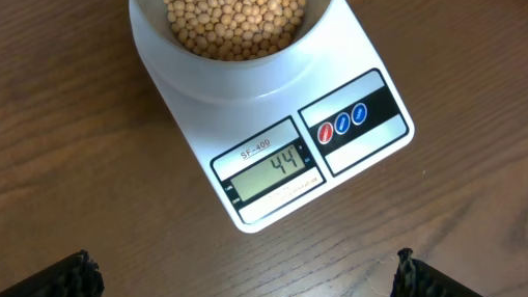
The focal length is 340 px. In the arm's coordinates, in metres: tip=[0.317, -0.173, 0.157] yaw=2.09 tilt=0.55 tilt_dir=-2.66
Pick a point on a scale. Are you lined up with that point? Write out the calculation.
Scale: pixel (292, 119)
Spot straight below the gripper: (243, 224)
Gap right in the image ~ 0.034 m
Gap up in the image ~ 0.075 m
Image right, in the arm's axes = (cos(yaw), sin(yaw)) = (cos(2.09), sin(2.09)) = (-0.496, 0.868)
Image up, in the arm's axes = (-sin(yaw), cos(yaw)) = (-0.868, -0.496)
Move = gap right * image right + gap up * image up = 0.034 * (-0.496, 0.868) + 0.075 * (-0.868, -0.496) = (-0.082, -0.008) m
Target = tip + move = (0.317, -0.173) + (-0.082, -0.008) = (0.235, -0.181) m
Distance to move = sqrt((-0.082)**2 + (-0.008)**2) = 0.082 m
Lined up (within 0.02 m)? 0.082 >= 0.02, so no
